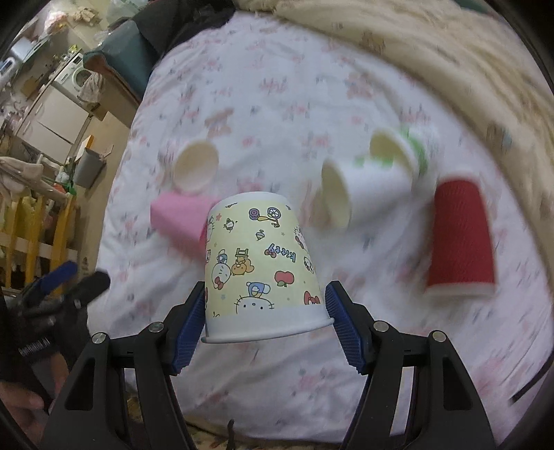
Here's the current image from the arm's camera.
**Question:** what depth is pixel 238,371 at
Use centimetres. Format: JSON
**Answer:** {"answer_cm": 19.4}

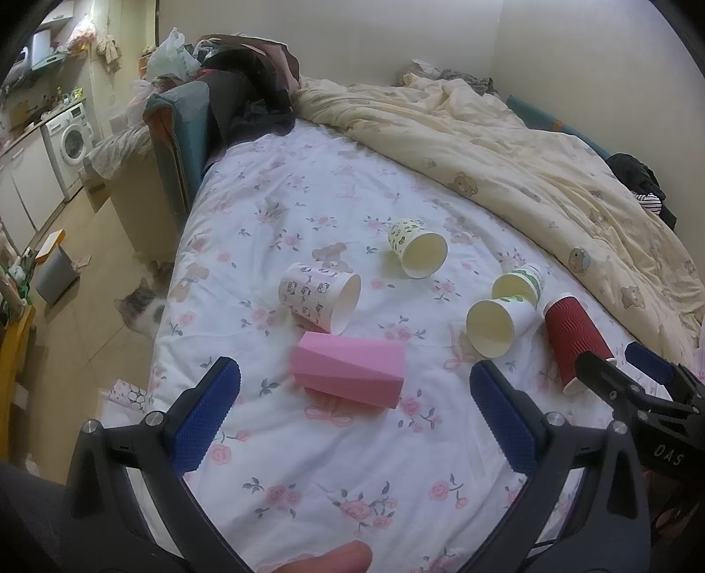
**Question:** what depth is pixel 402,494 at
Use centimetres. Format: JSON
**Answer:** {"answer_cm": 18.4}

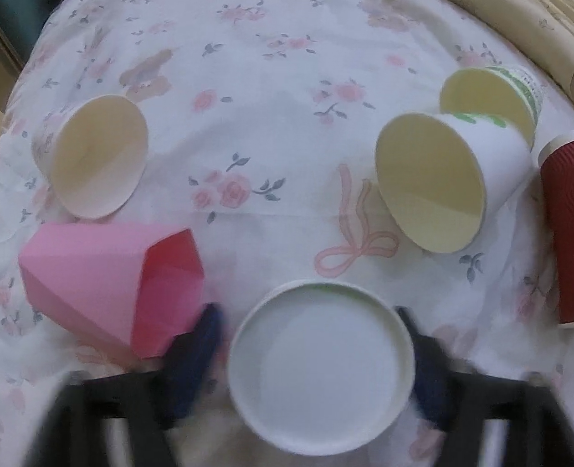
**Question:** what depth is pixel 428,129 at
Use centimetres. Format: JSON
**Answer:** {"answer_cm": 10.2}

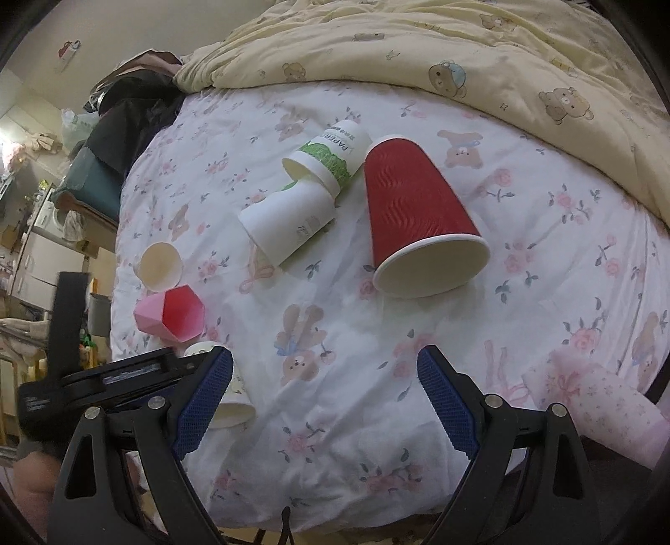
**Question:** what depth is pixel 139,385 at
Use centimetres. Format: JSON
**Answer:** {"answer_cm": 11.1}

